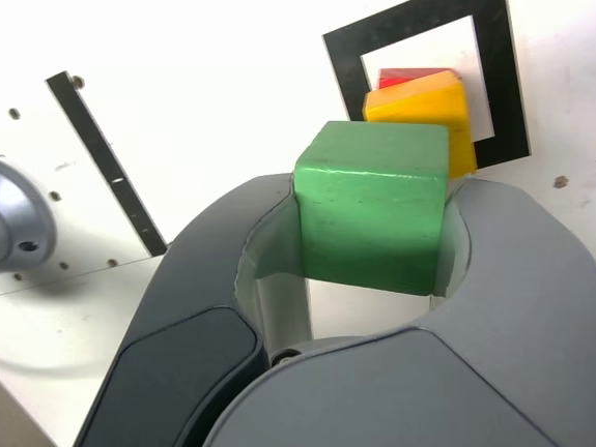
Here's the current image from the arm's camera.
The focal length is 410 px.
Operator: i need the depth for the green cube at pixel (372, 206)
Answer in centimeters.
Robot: It's roughly 10 cm from the lens.
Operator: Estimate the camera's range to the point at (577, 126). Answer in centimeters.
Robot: Approximately 23 cm.
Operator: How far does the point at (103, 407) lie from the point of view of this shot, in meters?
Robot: It's roughly 0.06 m from the lens.
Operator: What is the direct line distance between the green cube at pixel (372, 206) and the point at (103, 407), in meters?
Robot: Somewhere around 0.07 m.
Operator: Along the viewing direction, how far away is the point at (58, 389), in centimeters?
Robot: Somewhere near 45 cm.
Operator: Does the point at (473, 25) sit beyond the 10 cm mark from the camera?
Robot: yep
